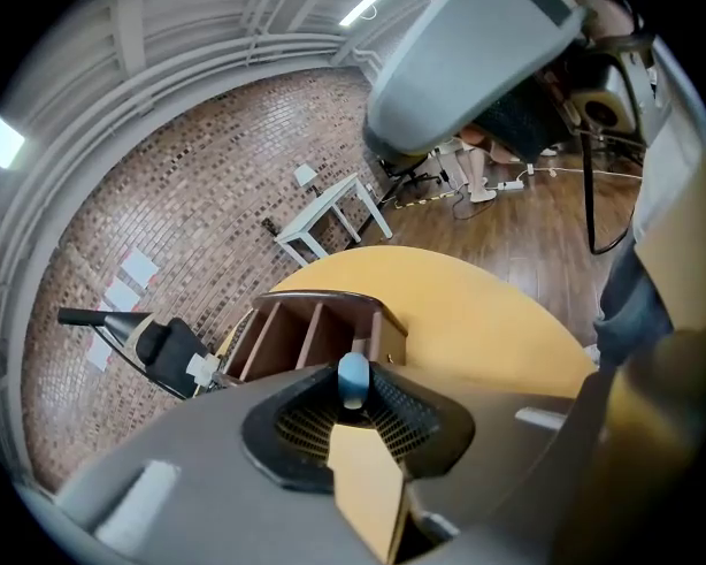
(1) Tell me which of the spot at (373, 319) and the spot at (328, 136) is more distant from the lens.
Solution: spot at (328, 136)
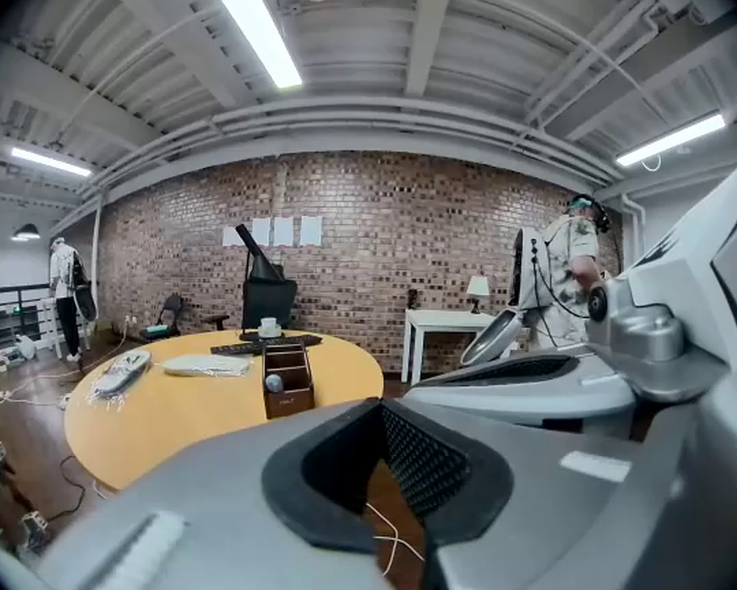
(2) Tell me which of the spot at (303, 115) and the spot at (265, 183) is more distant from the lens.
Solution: spot at (265, 183)
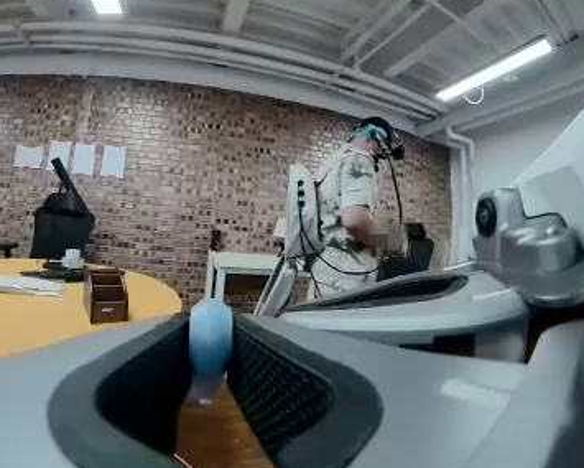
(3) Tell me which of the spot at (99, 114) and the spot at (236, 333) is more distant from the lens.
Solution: spot at (99, 114)
